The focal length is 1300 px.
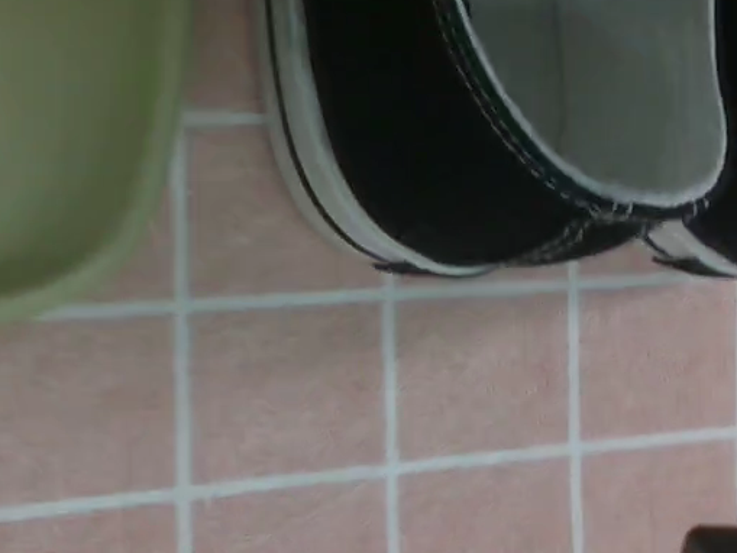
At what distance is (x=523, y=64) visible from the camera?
0.267 meters

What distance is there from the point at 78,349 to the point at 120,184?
41 millimetres

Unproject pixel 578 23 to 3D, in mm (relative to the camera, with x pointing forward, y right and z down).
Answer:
(262, 41, -49)

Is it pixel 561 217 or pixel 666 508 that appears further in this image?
pixel 666 508

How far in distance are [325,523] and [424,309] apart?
0.179 feet

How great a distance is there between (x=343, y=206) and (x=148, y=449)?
66 mm

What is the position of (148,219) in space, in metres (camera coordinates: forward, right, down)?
(0.249, -0.042, -0.011)

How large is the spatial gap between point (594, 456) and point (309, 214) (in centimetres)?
9.5

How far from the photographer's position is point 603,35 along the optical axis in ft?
0.843

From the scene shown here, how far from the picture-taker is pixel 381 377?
299 mm

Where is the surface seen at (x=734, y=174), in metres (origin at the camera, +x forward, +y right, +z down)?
(0.270, 0.073, -0.020)

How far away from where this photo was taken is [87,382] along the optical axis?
10.56 inches

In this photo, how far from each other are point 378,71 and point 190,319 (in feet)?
0.233

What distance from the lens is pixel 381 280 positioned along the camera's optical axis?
0.300 metres

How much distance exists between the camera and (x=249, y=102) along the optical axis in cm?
28.6

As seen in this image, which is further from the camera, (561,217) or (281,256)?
(281,256)

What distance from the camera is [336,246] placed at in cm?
29.4

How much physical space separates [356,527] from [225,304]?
5.9 cm

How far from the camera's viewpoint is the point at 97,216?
246mm

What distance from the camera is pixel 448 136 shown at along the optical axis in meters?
0.236

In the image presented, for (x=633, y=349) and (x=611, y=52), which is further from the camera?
(x=633, y=349)
